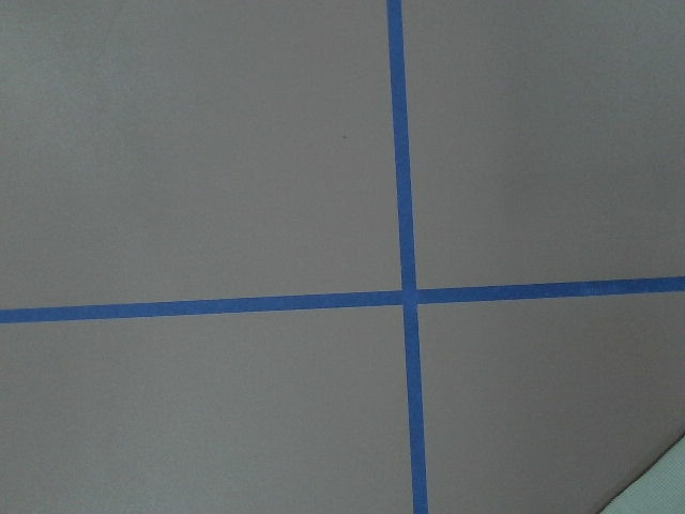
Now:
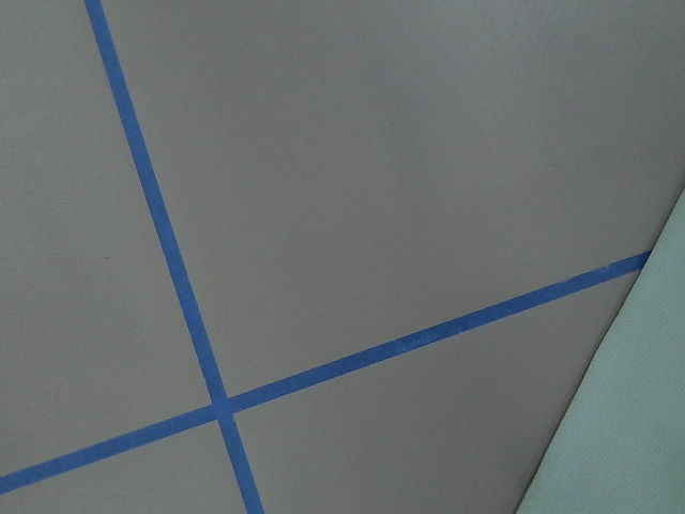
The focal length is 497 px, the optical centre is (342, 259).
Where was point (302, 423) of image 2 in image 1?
[476, 330]
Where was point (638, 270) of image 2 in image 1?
out of view
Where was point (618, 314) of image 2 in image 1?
out of view
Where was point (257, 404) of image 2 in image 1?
[441, 302]
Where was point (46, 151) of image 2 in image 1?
[315, 28]
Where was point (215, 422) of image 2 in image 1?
[400, 306]
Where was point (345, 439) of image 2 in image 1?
[510, 355]
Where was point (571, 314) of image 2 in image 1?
out of view
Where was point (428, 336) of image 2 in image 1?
[615, 287]
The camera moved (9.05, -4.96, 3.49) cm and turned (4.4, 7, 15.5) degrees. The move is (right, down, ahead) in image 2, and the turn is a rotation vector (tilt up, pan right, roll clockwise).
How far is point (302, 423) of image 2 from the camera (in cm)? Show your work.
In image 1: (476, 330)
Lens distortion: small
With the camera's turn undone = (476, 330) rotated by (-4.4, -7, -15.5) degrees = (433, 337)
Disparity in x = 433 − 302 = 131 px
Pixels from centre = 433 − 342 = 91 px
Depth = (focal length × move right − pixels from centre × move ahead) / disparity = (497 × 9.05 − 91 × 3.49) / 131 = (4497.85 − 317.59) / 131 = 4180.26 / 131 = 31.9 cm
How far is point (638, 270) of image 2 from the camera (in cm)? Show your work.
In image 1: out of view, so can't triangulate
Depth by eye ≈ 33.6 cm
